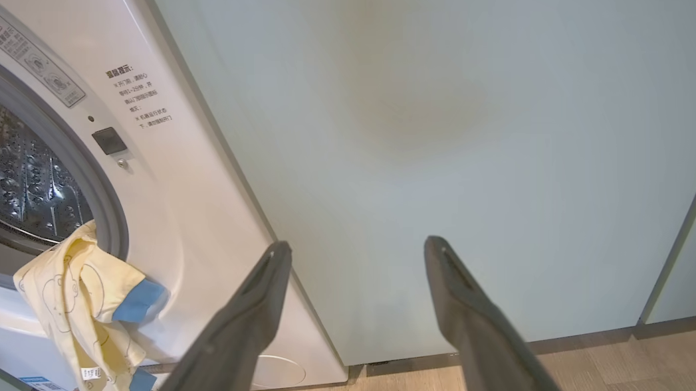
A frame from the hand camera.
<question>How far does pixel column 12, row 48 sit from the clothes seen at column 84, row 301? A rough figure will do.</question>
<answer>Around 0.28 metres.</answer>
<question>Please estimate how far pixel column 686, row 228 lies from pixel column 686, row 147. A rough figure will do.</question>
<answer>Around 0.11 metres.</answer>
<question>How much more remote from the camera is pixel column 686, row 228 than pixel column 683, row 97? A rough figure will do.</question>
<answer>Around 0.07 metres.</answer>
